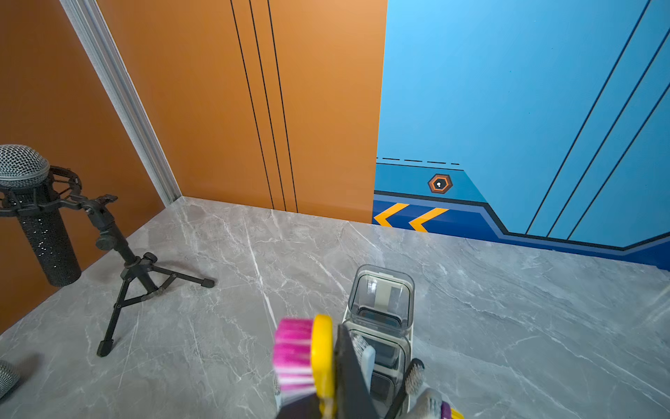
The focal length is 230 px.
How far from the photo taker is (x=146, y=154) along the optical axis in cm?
64.3

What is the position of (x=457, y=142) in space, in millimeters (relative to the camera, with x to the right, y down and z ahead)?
(245, -108, 441)

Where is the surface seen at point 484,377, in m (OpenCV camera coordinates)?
(0.210, 0.217, 0.315)

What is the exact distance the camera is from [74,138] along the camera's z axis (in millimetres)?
507

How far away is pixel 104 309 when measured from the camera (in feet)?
1.381

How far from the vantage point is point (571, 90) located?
359 mm

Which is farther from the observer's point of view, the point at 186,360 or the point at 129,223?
the point at 129,223

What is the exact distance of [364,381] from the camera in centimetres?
6.8

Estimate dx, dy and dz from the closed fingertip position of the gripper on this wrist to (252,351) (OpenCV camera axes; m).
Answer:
(-0.114, 0.156, 0.259)

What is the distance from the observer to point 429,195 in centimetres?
51.3

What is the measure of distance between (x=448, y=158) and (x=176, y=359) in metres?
0.562

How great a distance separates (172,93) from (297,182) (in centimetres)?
35.0

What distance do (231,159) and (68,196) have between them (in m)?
0.320

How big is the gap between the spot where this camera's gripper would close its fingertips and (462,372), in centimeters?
33.3

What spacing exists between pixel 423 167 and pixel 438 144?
5.3 centimetres

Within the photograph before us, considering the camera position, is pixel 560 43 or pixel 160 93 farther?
pixel 160 93

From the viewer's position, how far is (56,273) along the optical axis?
37.7 centimetres

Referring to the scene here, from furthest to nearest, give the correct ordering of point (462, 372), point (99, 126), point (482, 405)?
1. point (99, 126)
2. point (462, 372)
3. point (482, 405)

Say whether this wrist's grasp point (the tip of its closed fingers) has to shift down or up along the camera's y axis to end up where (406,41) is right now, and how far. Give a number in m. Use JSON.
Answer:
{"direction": "up", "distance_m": 0.296}

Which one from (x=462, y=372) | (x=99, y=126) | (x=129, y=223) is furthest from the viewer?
(x=129, y=223)

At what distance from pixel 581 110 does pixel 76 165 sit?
3.162 feet

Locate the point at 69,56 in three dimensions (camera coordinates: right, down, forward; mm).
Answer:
(-535, -285, 485)

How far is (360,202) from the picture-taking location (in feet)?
1.872

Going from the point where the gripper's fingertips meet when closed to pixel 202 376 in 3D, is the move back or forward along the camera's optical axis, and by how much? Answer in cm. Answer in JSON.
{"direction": "forward", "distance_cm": 23.6}

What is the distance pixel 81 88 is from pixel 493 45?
801 mm

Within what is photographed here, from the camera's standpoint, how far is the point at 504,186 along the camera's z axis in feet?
1.513

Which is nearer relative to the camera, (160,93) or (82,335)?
(82,335)
